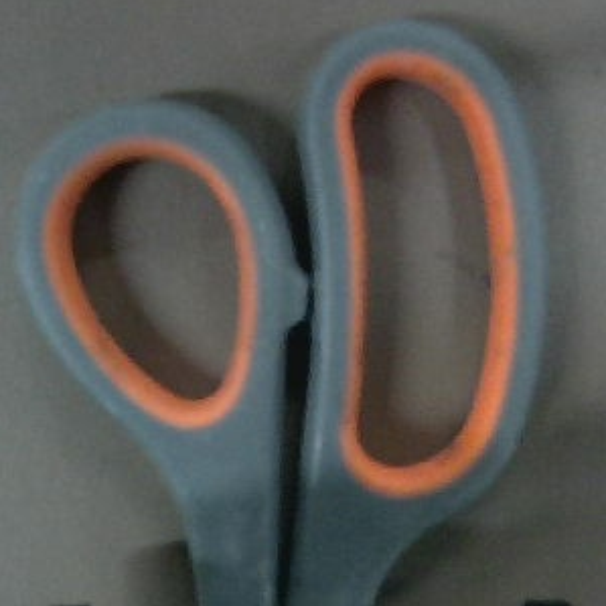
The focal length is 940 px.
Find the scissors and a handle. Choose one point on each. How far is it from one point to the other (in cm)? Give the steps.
Scissors: at (286, 590), depth ≈ 16.3 cm
Handle: at (367, 505), depth ≈ 15.8 cm
Offset across the image ≈ 2.0 cm
Depth offset = 16.3 - 15.8 = 0.5 cm
Straight-line distance = √(offset across the image² + depth offset²) = √(2.0² + 0.5²) = 2.1 cm
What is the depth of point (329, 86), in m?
0.15
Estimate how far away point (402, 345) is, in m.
0.16
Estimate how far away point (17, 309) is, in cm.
16.2
